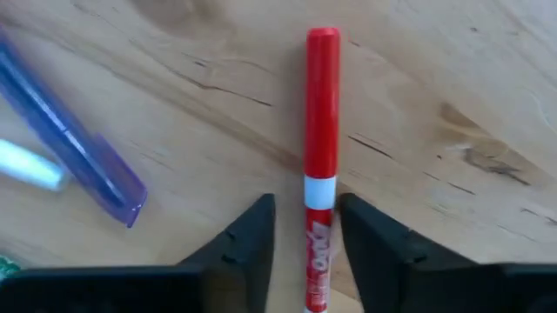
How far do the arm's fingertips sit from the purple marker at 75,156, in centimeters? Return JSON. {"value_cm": 7.8}
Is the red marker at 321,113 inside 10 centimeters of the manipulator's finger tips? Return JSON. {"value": true}
